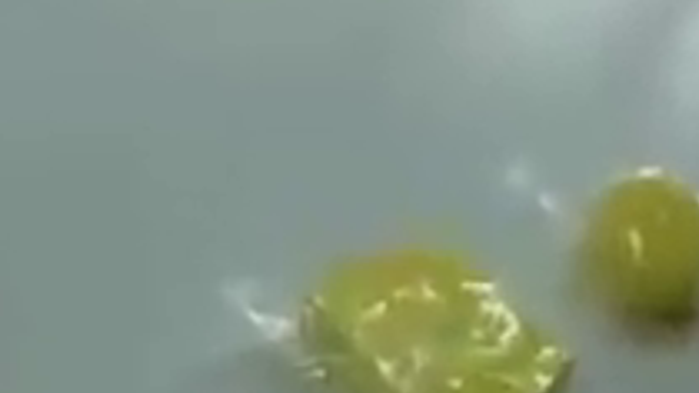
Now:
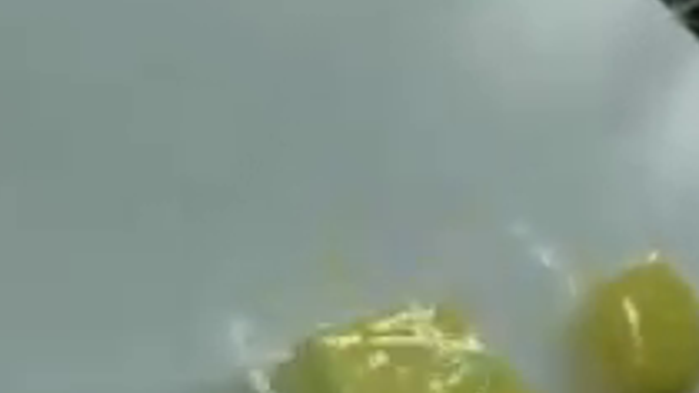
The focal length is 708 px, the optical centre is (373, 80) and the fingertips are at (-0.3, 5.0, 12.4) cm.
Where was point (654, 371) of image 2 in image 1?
[655, 272]
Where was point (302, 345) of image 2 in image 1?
[299, 296]
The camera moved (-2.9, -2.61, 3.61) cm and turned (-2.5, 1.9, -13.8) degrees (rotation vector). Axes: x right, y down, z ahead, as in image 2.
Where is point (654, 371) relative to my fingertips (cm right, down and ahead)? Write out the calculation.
In image 1: (655, 272)
Lens distortion: too large to triangulate
Depth by eye ≈ 29.2 cm
Right of the camera ≈ 13.1 cm
Down from the camera ≈ 13.6 cm
Offset = (right, down, depth) - fingertips = (13.1, 13.6, 29.2) - (-0.3, 5.0, 12.4) = (13.4, 8.6, 16.8) cm
Between the fingers? no
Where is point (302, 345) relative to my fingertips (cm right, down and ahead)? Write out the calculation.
In image 1: (299, 296)
Lens distortion: significant, but it mostly cancels in the depth
Without the rotation = (299, 296) rotated by (2.5, -1.9, 13.8) degrees = (231, 238)
Shift in y = 238 - 345 = -107 px
Pixels from centre = 238 - 80 = 158 px
Depth = (focal length · move down - pixels from centre · move ahead) / shift = (708 · (-2.61) - 158 · 3.61) / (-107) = (-1847.88 - 570.38) / (-107) = -2418.26 / (-107) = 22.6 cm
Right of the camera ≈ -2.4 cm
Down from the camera ≈ 8.9 cm
Offset = (right, down, depth) - fingertips = (-2.4, 8.9, 22.6) - (-0.3, 5.0, 12.4) = (-2.1, 3.9, 10.2) cm
Between the fingers? no
